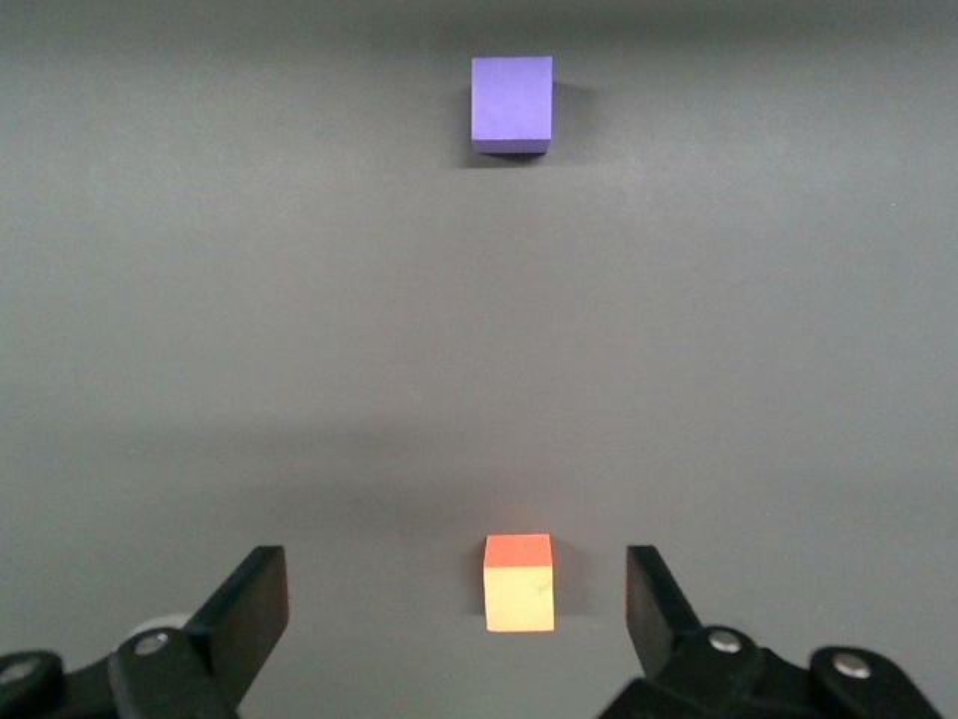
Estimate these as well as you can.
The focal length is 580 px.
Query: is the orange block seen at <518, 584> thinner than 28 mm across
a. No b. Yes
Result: a
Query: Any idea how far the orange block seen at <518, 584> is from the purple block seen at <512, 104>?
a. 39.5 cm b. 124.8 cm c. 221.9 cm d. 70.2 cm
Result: a
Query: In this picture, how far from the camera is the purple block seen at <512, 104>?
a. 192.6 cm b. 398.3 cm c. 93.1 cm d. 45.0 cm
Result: d
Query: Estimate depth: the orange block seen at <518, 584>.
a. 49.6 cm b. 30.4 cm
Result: a
